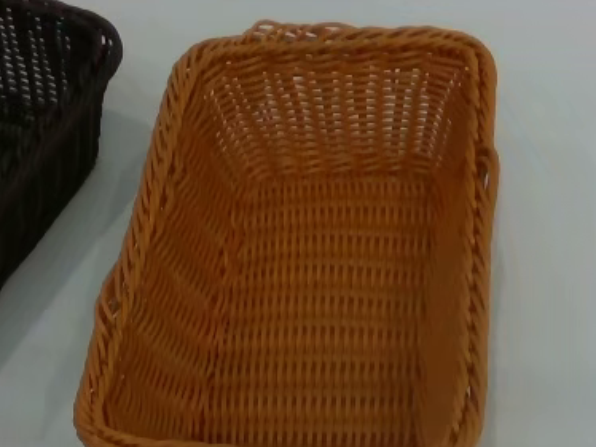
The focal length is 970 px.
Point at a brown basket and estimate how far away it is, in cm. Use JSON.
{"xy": [290, 328], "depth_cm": 57.2}
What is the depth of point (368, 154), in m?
0.620
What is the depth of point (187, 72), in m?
0.570
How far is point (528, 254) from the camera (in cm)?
58.8
